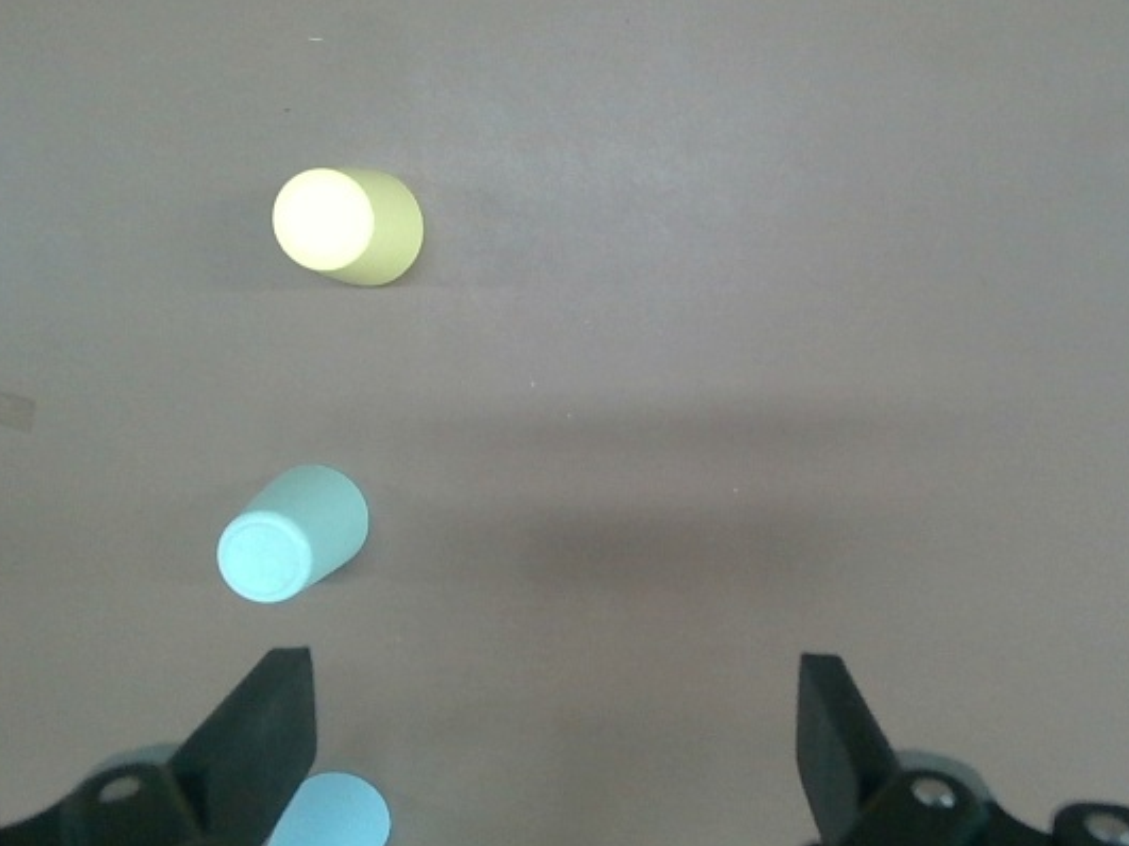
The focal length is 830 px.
Q: the light blue cup @ x=305, y=523, width
Tell me briefly.
A: The span of the light blue cup @ x=305, y=523 from edge to edge is 6.7 centimetres.
Q: Report the depth value at the light blue cup @ x=305, y=523. Tell me briefly.
A: The light blue cup @ x=305, y=523 is at a depth of 48.9 centimetres.
Q: What size is the light blue cup @ x=305, y=523 along its longest edge? Tell me briefly.
A: The overall length of the light blue cup @ x=305, y=523 works out to 9.6 centimetres.
